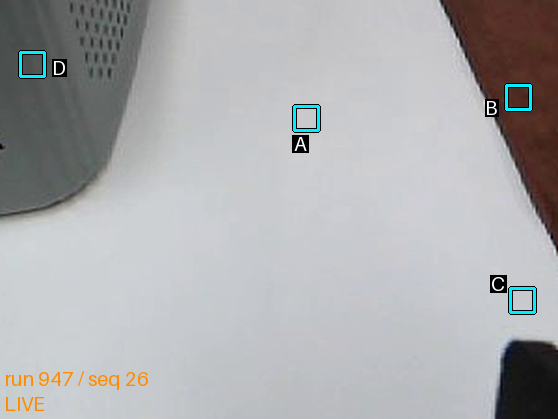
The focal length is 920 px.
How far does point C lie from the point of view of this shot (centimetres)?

41.4 cm

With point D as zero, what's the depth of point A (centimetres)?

10.5 cm

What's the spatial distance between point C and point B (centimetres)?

12.2 cm

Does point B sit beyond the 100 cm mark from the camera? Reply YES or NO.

NO

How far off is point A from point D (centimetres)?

16.0 cm

